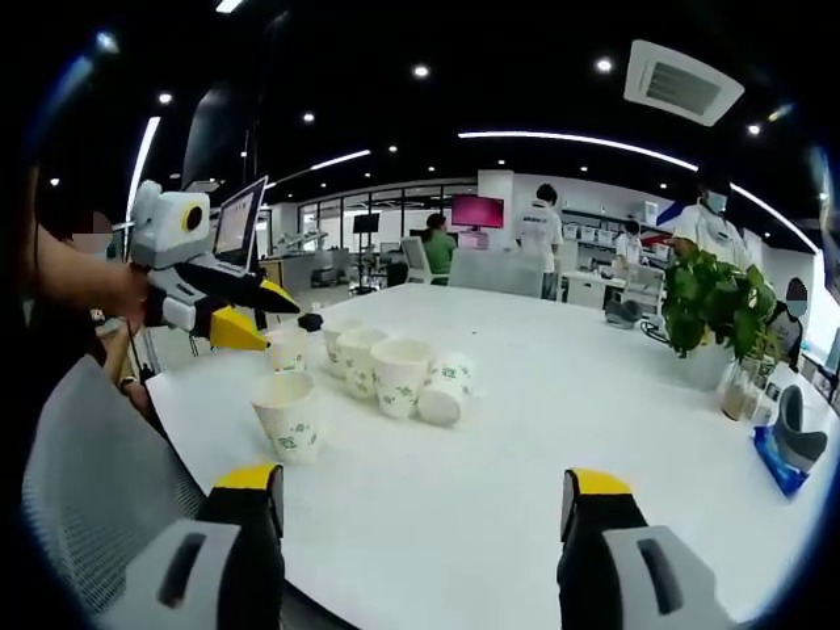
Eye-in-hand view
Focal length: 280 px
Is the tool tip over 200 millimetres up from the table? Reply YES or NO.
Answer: NO
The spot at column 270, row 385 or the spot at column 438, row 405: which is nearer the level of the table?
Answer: spot at column 438, row 405
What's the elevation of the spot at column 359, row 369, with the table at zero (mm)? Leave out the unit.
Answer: 51
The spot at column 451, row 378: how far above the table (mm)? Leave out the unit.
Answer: 58
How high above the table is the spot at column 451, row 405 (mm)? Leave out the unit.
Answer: 35
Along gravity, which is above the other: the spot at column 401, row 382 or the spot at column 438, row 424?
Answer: spot at column 401, row 382
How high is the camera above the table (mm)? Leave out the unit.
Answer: 218
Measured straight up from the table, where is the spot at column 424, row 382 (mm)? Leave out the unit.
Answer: 53
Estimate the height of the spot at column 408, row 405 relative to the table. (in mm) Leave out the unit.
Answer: 22
